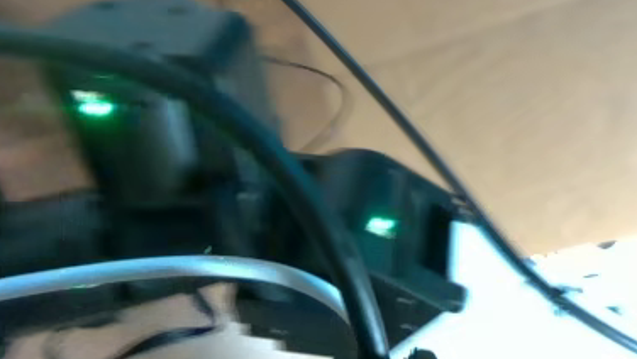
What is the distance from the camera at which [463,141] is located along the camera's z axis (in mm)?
904

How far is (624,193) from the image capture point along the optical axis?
83.6 cm

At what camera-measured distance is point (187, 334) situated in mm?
547

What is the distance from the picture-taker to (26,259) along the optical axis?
22.3 centimetres

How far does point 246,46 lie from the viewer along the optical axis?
199mm

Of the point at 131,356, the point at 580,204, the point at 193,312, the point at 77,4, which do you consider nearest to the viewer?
the point at 131,356

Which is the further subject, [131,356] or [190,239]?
[131,356]

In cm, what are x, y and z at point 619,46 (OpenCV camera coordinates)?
(44.4, -19.7, 76.2)

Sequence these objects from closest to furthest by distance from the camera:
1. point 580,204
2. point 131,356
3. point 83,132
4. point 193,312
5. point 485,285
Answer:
1. point 83,132
2. point 485,285
3. point 131,356
4. point 193,312
5. point 580,204

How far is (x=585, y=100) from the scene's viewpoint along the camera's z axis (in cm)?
80.7

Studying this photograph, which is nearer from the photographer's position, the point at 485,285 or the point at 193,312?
the point at 485,285

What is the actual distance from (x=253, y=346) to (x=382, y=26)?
1.746 feet

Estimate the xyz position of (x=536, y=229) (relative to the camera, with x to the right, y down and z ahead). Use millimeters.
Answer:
(378, 87, 915)

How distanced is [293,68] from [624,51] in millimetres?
499

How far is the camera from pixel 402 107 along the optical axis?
92.2 centimetres

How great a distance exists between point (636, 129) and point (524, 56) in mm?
207

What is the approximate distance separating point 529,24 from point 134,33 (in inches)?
28.97

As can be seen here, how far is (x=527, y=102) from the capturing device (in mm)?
842

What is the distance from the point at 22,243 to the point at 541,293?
0.726ft

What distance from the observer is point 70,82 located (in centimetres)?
17.7

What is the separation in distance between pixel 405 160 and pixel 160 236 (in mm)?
775

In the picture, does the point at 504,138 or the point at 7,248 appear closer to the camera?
the point at 7,248

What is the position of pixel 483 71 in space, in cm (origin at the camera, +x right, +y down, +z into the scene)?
(26.3, -17.1, 84.9)
